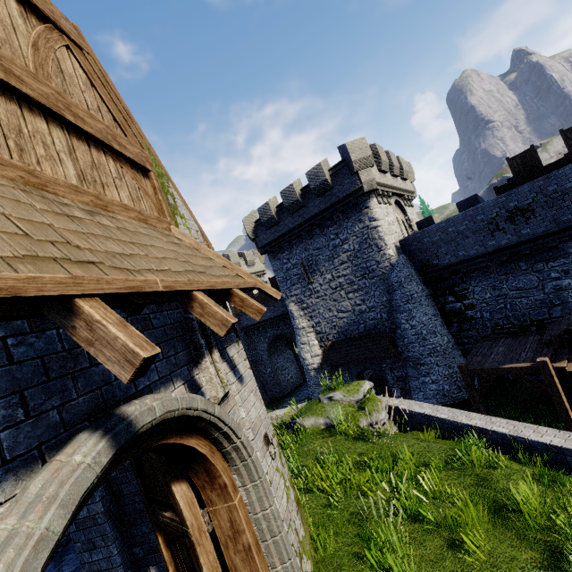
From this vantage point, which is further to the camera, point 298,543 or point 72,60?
point 298,543

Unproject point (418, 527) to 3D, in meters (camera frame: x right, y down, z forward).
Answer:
(2.24, 4.08, 4.82)

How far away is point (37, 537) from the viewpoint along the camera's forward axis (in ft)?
4.74

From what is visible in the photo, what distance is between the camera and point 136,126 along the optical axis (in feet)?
15.4

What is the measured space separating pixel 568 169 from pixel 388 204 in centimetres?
917

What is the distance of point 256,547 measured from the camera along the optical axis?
3695 mm

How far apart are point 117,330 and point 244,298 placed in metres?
2.43

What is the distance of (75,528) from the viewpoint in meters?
5.02

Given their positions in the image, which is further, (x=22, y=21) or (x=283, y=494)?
(x=283, y=494)

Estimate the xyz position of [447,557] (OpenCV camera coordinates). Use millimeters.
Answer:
(2377, 3998, 4215)

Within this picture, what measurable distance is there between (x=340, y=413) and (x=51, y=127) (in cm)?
911

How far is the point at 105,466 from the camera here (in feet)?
6.45

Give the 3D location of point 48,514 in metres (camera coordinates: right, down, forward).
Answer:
(-1.27, 1.22, 1.53)

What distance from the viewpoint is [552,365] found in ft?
36.5

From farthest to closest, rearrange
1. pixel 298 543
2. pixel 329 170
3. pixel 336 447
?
pixel 329 170, pixel 336 447, pixel 298 543

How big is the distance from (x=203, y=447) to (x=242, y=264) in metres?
32.4

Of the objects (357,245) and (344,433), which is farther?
(357,245)

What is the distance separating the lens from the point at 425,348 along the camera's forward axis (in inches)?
666

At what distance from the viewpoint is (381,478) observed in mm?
6152

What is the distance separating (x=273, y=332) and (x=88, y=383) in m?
28.0

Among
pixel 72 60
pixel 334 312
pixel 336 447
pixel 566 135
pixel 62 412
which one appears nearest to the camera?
pixel 62 412

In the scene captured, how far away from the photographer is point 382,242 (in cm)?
1808

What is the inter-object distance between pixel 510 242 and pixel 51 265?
18.5 metres
